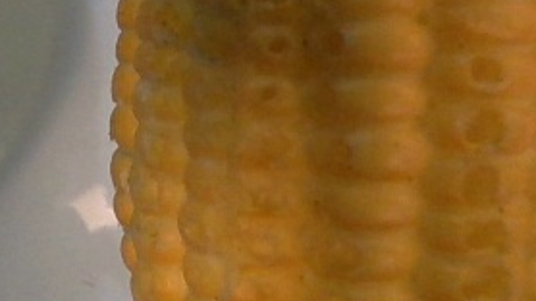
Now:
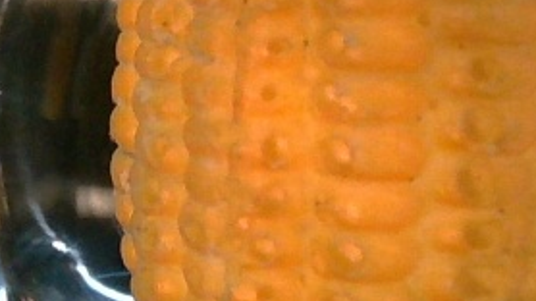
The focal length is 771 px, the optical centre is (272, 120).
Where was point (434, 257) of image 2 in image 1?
moved
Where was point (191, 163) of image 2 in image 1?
moved
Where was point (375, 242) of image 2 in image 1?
moved
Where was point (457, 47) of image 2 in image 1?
moved
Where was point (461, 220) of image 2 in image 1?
moved
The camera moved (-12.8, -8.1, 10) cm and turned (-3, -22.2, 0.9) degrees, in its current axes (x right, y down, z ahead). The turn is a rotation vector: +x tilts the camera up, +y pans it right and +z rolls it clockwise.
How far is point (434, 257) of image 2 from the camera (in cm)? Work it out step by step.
In image 1: it moved, so can't triangulate
Estimated depth ≈ 6.1 cm
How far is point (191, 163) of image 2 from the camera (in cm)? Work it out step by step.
In image 1: it moved, so can't triangulate
Estimated depth ≈ 6.7 cm
